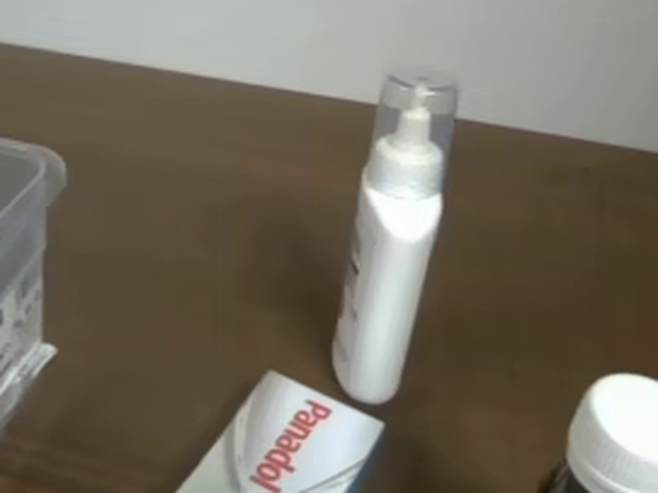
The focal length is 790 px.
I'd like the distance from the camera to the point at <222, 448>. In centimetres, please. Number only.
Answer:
28.7
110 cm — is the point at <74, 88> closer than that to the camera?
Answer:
Yep.
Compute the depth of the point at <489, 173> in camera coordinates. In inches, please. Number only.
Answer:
21.9
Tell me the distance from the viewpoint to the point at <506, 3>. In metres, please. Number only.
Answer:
0.582
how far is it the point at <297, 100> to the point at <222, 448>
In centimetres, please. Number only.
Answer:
38.6
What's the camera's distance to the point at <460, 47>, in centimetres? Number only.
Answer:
60.4
